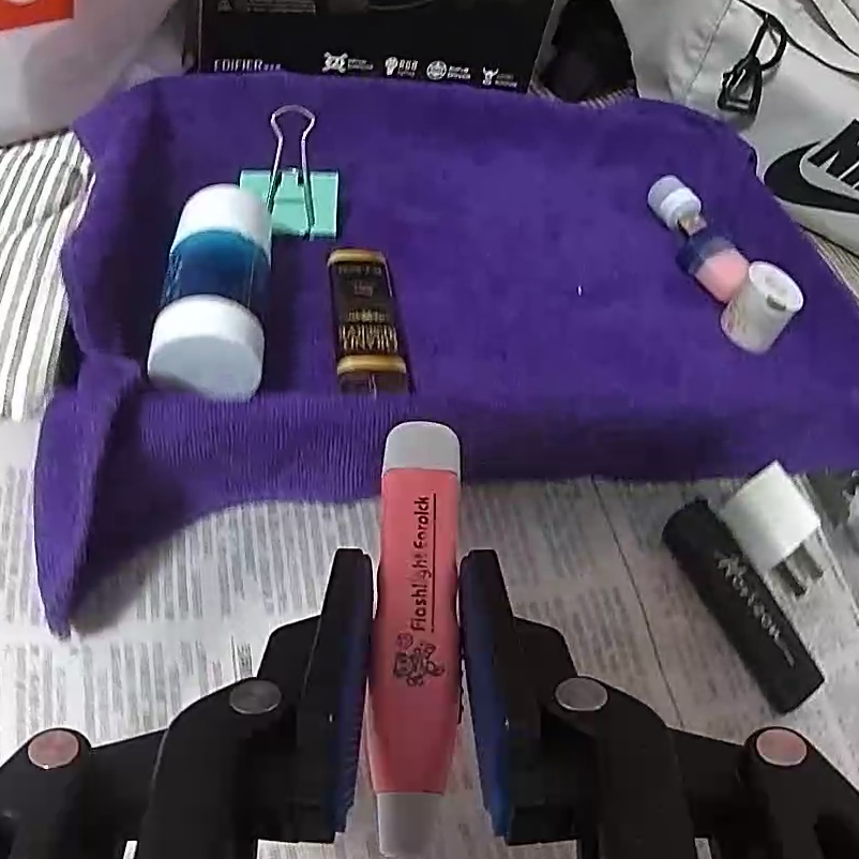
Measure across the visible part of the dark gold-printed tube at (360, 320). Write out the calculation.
Physical span ~ 2.3 cm
Endpoints: (333, 323), (397, 318)
Span in the image = sqrt((397 - 333)**2 + (323 - 318)**2) = 64 px
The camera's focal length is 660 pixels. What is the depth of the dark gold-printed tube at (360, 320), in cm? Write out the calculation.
Distance = focal length * physical span / span in the image = 660 * 2.3 / 64 = 23.7 cm
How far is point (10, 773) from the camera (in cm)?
5.8
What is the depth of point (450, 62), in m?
0.369
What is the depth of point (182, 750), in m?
0.067
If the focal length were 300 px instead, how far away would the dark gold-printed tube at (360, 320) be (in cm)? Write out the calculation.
Distance = focal length * physical span / span in the image = 300 * 2.3 / 64 = 10.8 cm
